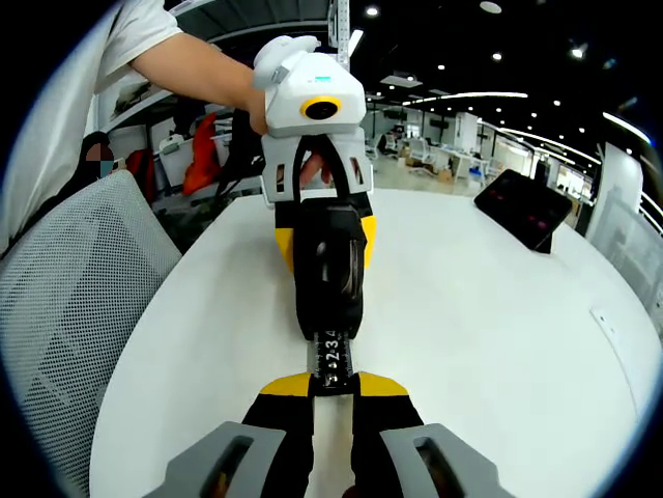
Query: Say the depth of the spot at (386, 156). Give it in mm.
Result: 4611
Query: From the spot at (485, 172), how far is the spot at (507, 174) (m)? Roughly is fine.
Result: 4.61
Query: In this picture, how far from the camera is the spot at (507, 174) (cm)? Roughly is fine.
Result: 37
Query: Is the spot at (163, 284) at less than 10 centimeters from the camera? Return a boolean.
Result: False
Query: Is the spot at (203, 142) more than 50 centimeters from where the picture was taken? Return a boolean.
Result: True
